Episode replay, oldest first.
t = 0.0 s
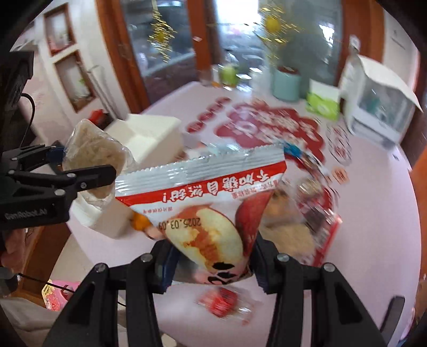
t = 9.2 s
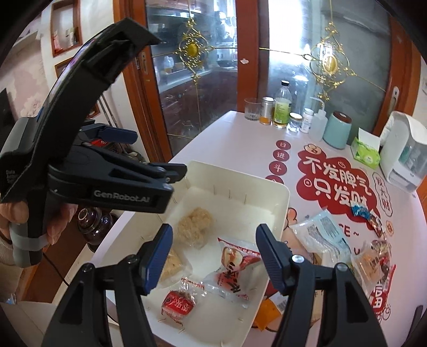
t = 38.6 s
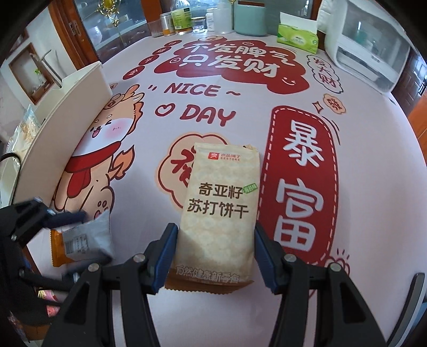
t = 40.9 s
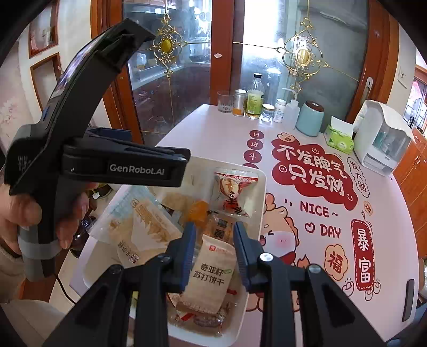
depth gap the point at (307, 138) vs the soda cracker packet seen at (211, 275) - 36.8 cm
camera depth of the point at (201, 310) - 17.9 cm
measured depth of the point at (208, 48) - 55.3 cm
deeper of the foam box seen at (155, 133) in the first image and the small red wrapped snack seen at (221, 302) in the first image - the foam box
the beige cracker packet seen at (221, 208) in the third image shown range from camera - 11.6 cm
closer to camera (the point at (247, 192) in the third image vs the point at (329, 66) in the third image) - the point at (247, 192) in the third image
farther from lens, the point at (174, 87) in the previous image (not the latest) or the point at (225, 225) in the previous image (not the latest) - the point at (174, 87) in the previous image (not the latest)
